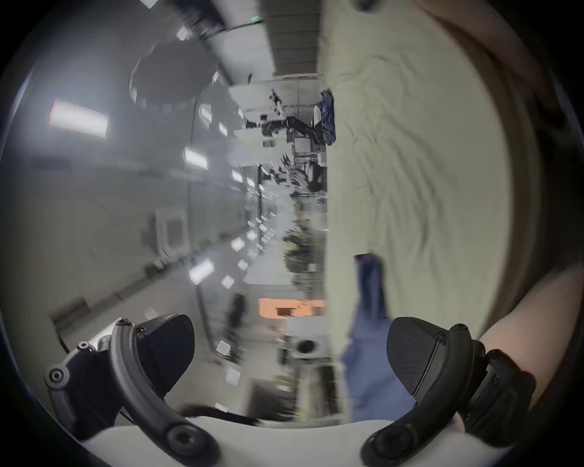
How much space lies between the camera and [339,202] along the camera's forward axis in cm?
64.0

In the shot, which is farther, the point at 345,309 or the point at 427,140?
the point at 345,309

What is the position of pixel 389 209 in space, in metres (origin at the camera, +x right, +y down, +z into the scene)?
(0.194, -0.051, 0.307)

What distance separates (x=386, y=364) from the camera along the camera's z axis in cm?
26.4

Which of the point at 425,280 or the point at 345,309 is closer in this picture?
the point at 425,280

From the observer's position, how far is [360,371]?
365 millimetres

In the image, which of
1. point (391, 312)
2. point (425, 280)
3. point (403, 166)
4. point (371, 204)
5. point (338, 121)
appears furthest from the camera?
point (338, 121)

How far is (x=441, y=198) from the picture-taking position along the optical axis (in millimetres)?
168

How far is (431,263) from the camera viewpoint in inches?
7.69

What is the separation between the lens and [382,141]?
0.292 m

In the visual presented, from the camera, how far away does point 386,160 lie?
293 mm

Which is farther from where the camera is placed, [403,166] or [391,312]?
[391,312]

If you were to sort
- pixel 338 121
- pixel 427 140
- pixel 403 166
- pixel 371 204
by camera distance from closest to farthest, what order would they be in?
pixel 427 140, pixel 403 166, pixel 371 204, pixel 338 121

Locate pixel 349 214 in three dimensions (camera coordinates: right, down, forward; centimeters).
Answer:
(18.7, -6.4, 54.5)

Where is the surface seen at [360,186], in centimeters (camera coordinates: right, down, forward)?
(18.8, -13.2, 44.1)

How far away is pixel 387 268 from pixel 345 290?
1.034ft

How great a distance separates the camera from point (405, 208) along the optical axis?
0.254 m

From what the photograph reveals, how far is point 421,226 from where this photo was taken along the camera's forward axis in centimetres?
21.6

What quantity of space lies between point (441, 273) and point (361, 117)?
404mm

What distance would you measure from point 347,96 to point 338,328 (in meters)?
0.908

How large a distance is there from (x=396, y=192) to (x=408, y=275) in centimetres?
15.2

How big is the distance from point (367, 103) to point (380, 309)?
0.477m

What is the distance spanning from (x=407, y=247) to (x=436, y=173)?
0.135 meters
